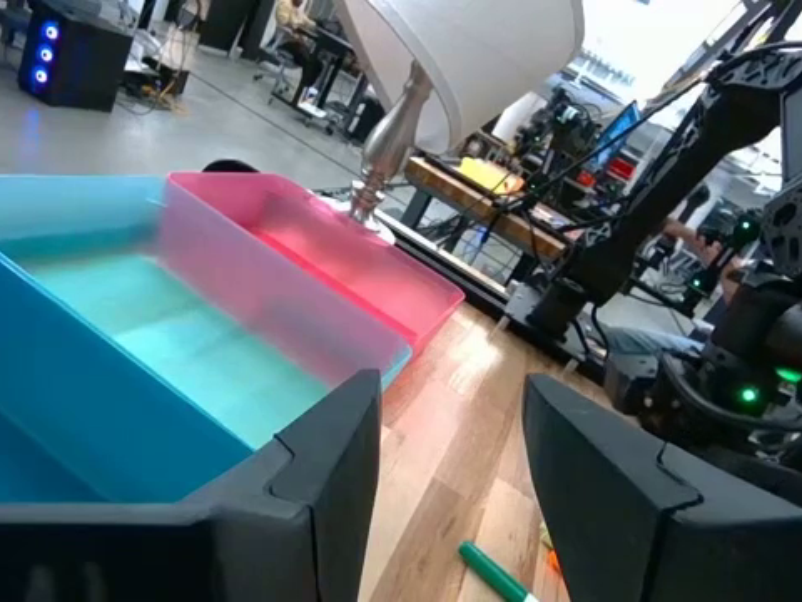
the green marker at (485, 567) left/right of gripper	right
the green marker at (485, 567) depth value	32.4 centimetres
Tool tip up/down in camera frame to the green marker at (485, 567)	down
